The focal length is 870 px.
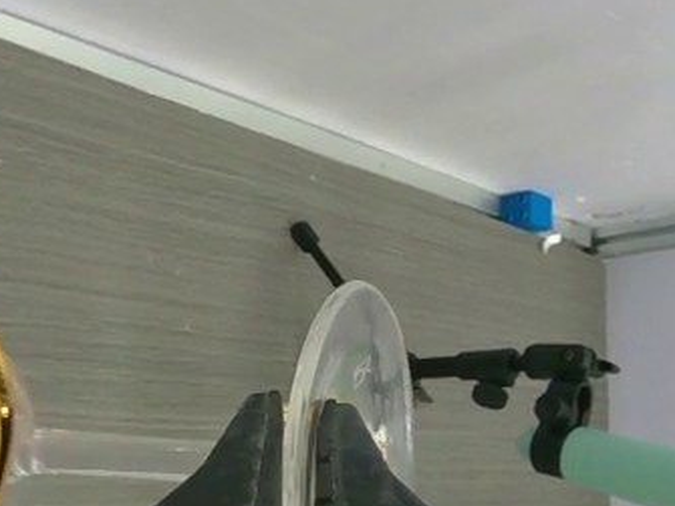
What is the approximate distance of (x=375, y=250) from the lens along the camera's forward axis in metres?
0.691

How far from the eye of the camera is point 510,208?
844mm

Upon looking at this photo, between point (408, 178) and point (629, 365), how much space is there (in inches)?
14.78

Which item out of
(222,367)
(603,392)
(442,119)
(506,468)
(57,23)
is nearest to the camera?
(57,23)

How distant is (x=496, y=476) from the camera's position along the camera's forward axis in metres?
0.763

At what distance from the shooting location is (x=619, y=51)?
0.563 m

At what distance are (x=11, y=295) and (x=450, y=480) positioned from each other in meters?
0.403

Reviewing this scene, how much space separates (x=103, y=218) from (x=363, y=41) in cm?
19.5

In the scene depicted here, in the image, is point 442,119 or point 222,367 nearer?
point 222,367

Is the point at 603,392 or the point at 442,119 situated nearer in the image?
the point at 442,119

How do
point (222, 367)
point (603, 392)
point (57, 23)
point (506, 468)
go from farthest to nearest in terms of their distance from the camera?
point (603, 392)
point (506, 468)
point (222, 367)
point (57, 23)

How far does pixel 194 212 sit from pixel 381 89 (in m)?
0.160

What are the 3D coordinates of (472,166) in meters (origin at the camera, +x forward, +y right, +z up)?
(0.775, 0.118, 0.075)

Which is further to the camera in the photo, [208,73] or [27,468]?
[208,73]

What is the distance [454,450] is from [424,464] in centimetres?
4.2

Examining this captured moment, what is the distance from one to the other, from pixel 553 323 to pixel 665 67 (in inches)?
13.38

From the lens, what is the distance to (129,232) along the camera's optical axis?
53.3 cm

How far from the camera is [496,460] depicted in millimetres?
766

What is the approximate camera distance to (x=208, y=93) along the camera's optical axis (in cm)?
59.7

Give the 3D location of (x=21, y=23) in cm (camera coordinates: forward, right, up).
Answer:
(50.3, -18.3, 13.2)

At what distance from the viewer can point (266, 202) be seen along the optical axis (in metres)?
0.617

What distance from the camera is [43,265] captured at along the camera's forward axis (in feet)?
1.600

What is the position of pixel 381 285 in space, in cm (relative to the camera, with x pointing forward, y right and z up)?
(69.0, 3.4, -2.6)
